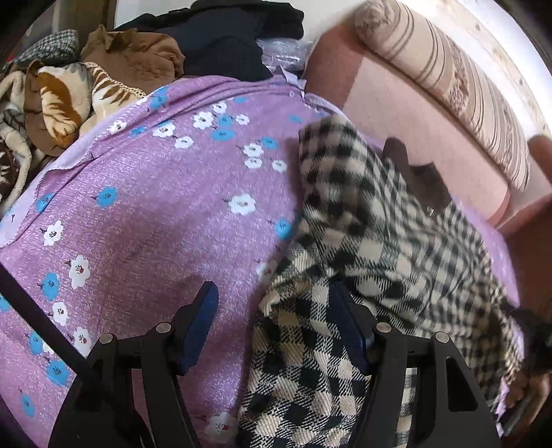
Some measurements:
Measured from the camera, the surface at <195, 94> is 227 millimetres away.
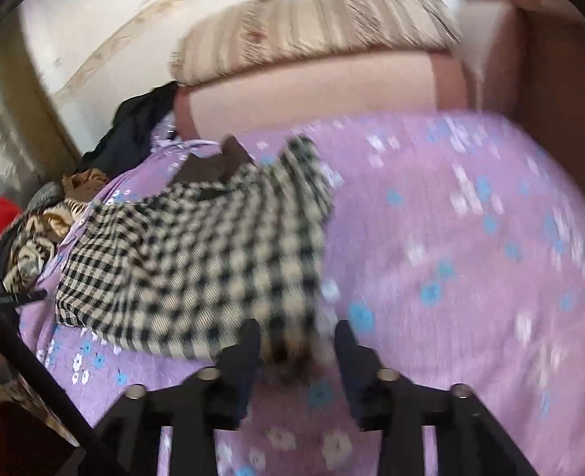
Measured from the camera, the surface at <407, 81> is 470 millimetres away.
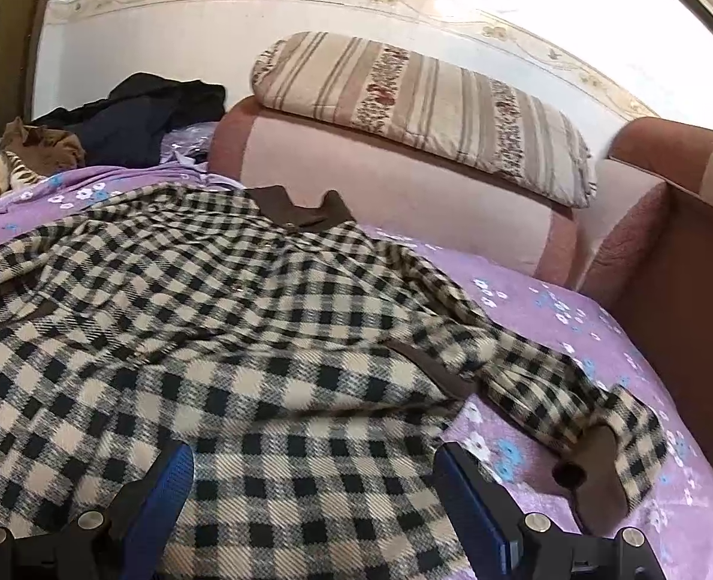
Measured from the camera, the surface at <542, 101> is 788 millimetres away.
